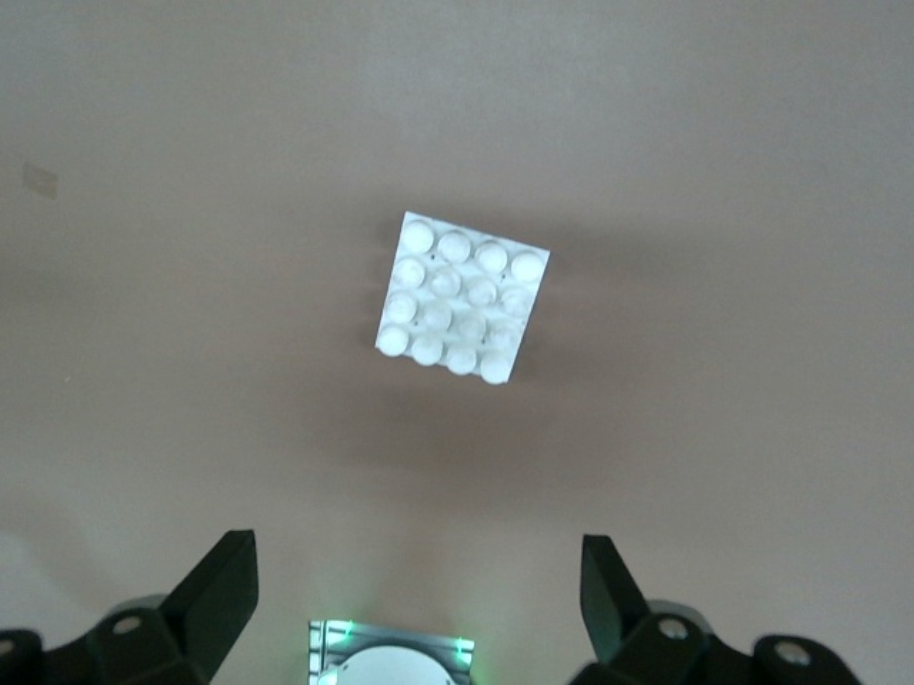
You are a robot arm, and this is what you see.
- the white studded square plate width estimate: 5in.
